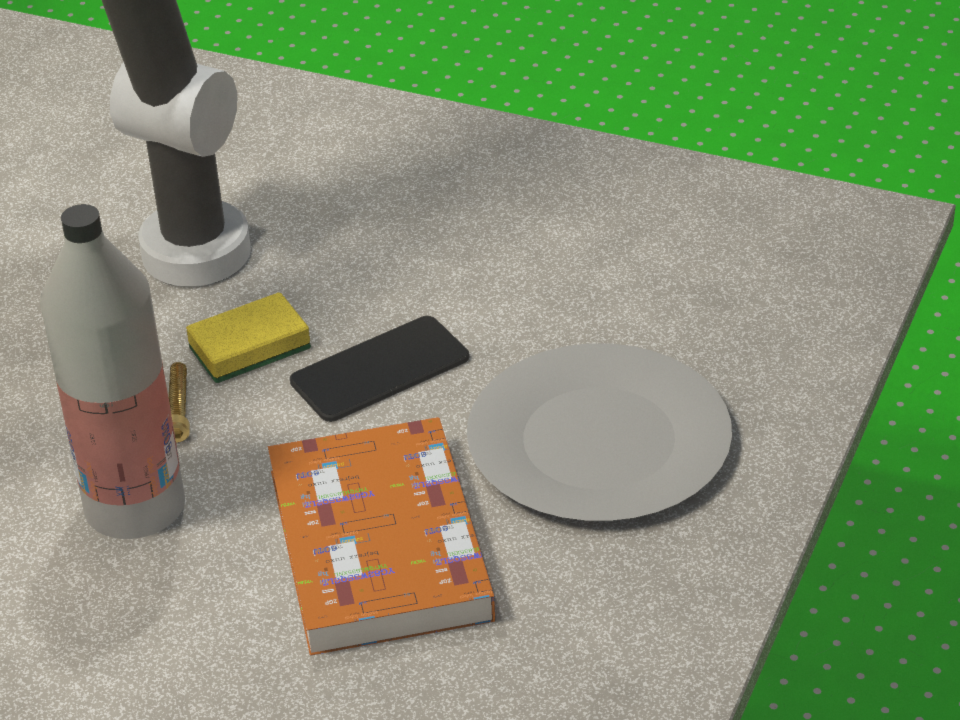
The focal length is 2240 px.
the point at [41, 342] ↔ the bolt located at [178, 400] distance: 0.18 m
distance camera to the plate located at [599, 431]: 1.99 m
the point at [193, 279] depth estimate: 2.17 m
nearer item, the bottle located at [111, 383] vs the point at [817, 332]: the bottle located at [111, 383]
the phone located at [378, 368] depth estimate: 2.06 m
lens-to-point at [469, 621] distance: 1.82 m
